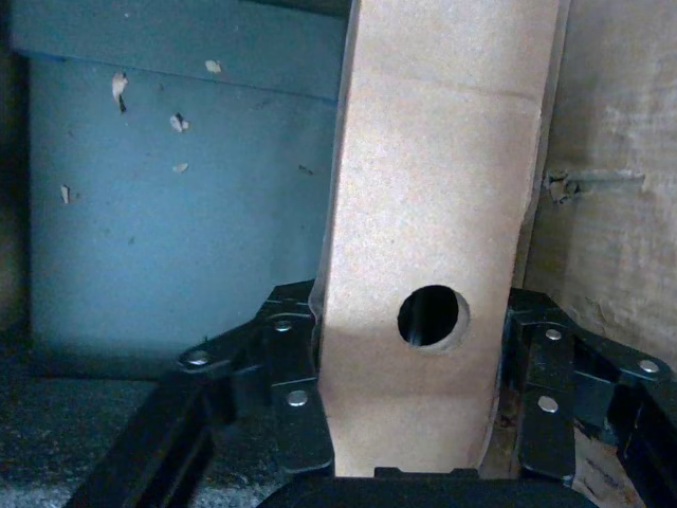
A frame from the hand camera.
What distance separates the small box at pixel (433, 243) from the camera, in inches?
The depth is 4.7 in.
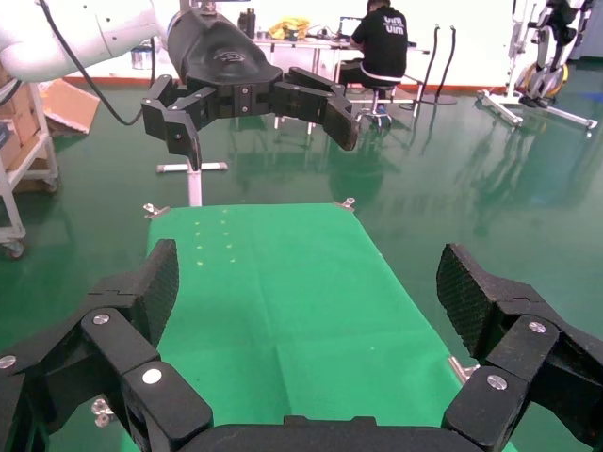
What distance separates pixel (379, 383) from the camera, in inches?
The depth is 29.9 in.
